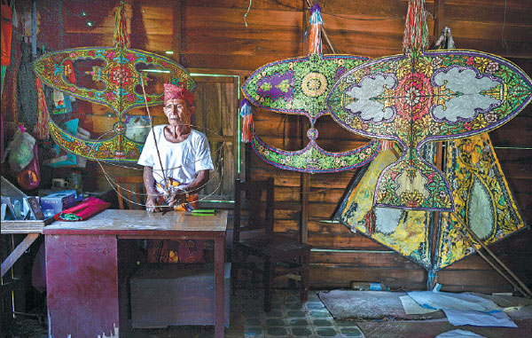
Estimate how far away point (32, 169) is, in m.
3.182
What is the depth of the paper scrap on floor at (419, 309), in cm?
342.4
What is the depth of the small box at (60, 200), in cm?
280.5
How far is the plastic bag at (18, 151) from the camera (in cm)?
315.2
